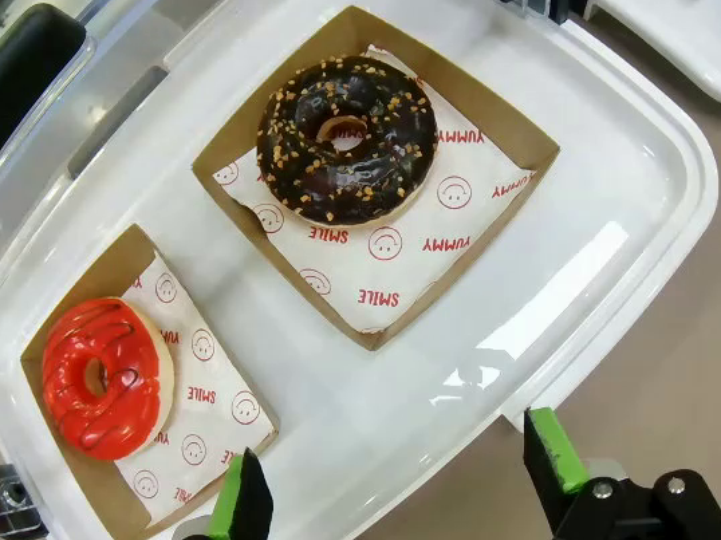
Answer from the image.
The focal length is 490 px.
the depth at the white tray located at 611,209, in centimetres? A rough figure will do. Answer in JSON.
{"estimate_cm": 23}
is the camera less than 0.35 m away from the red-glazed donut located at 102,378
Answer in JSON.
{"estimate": true}
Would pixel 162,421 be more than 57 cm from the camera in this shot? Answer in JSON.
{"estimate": false}
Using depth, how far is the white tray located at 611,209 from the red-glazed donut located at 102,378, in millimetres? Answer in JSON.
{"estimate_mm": 291}
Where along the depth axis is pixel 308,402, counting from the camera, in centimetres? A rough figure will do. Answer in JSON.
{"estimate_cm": 24}
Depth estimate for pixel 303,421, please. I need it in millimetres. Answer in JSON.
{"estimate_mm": 241}
